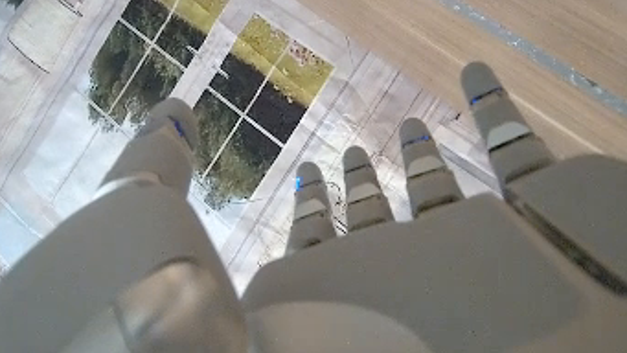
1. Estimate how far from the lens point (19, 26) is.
661 mm, roughly.
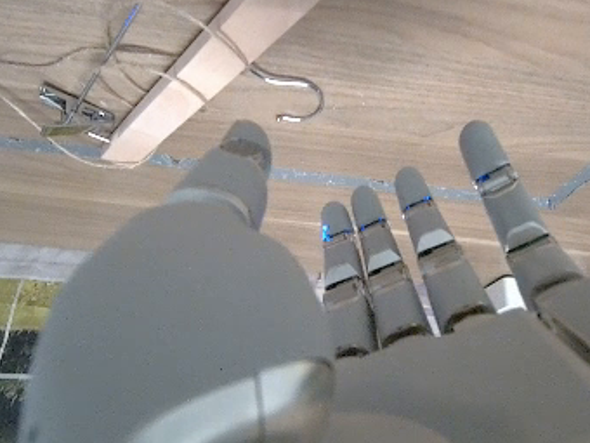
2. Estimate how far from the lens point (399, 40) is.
245 mm, roughly.
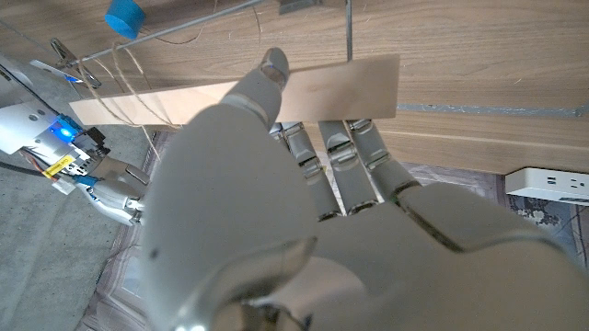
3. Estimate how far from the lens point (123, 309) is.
754 mm, roughly.
